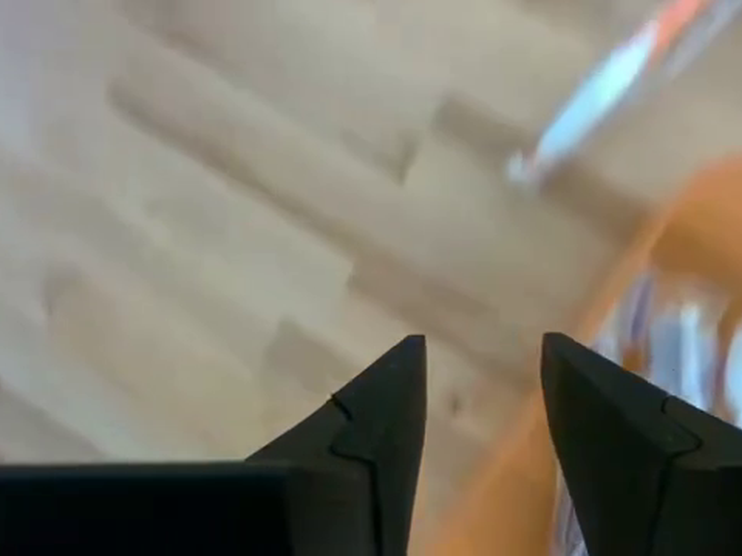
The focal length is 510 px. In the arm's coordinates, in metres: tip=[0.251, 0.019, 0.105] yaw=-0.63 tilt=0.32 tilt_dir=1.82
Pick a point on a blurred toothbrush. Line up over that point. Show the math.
Blurred toothbrush: pixel (605, 85)
Going straight down, the gripper lands at: (538, 277)
Offset right in the picture ≈ 0.023 m
Offset up in the picture ≈ 0.079 m
Picture right, in the arm's axes = (cos(yaw), sin(yaw)) = (cos(-0.63), sin(-0.63)) = (0.808, -0.589)
Picture up, in the arm's axes = (-sin(yaw), cos(yaw)) = (0.589, 0.808)
Move = offset right × picture right + offset up × picture up = 0.023 × (0.808, -0.589) + 0.079 × (0.589, 0.808) = (0.065, 0.050) m
New position = tip + move = (0.251, 0.019) + (0.065, 0.050) = (0.316, 0.069) m
Distance to move = √(0.065² + 0.050²) = 0.082 m
Lined up already (within 0.02 m)? 0.082 ≥ 0.02, so no
